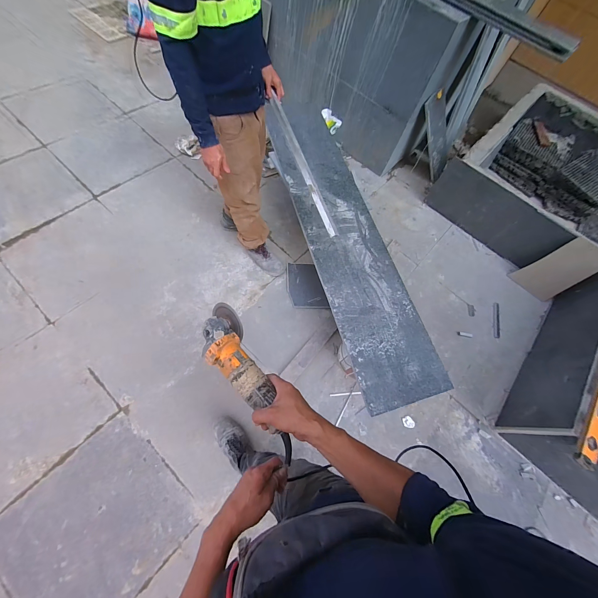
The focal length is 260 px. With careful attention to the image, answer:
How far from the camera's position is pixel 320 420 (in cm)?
45.5

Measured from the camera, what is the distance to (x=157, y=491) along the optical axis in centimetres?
116.9

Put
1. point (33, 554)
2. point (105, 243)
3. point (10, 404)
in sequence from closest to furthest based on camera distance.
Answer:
point (33, 554) → point (10, 404) → point (105, 243)

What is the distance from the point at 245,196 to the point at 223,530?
3.855 ft

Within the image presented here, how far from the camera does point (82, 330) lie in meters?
1.408

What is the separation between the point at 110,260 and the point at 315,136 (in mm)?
1534

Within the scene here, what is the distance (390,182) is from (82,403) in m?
2.581

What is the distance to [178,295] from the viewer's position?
5.107 feet

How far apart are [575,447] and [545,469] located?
1.394ft

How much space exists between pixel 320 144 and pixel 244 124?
2.824ft

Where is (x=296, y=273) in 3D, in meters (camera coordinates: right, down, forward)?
(-0.018, -0.167, 1.721)

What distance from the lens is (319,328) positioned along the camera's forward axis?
1604 mm

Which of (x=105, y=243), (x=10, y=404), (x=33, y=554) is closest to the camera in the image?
(x=33, y=554)

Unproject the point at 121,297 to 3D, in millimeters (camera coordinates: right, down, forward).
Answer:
(-1009, -8, 1504)

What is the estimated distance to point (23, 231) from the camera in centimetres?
164.3

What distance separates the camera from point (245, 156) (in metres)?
1.111

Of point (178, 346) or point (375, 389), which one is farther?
point (178, 346)

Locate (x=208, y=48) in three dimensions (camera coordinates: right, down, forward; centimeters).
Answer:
(-27.0, -74.5, 78.5)

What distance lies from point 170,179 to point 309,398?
184.2 centimetres

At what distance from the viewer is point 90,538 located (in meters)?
1.078

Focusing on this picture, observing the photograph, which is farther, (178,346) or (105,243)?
(105,243)

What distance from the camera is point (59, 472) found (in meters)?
1.161
